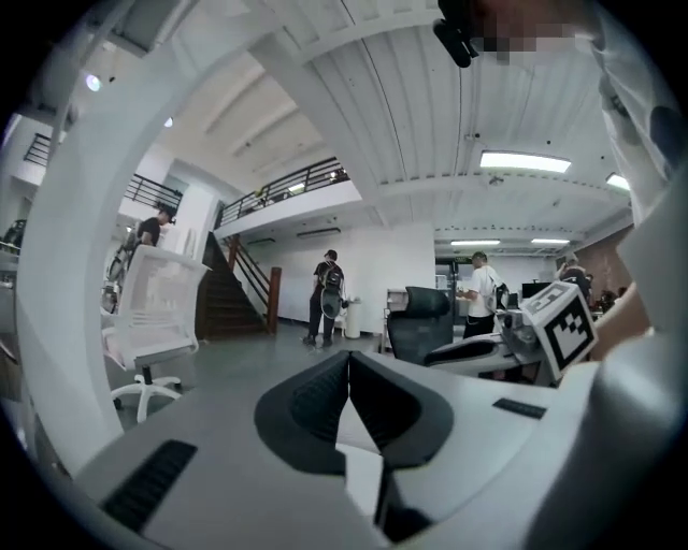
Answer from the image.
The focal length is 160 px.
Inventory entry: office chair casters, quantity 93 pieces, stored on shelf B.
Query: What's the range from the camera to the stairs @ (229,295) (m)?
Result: 2.68 m
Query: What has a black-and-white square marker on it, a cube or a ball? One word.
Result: Cube
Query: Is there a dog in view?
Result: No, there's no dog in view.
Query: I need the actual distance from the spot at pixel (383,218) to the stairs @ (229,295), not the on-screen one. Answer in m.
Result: 3.32 m
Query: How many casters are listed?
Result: The entry lists 93 pieces.
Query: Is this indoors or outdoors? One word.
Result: Indoors
